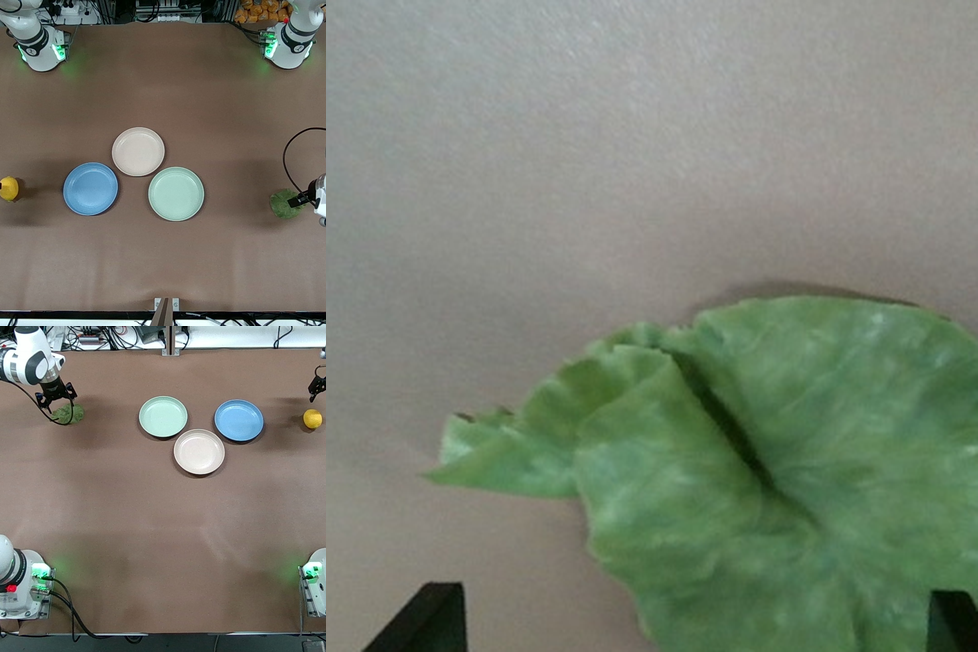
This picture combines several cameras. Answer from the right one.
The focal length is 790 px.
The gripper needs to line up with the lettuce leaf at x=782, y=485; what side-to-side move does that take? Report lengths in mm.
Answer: right by 19 mm
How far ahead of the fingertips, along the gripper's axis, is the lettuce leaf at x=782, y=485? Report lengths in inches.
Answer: 1.1 in
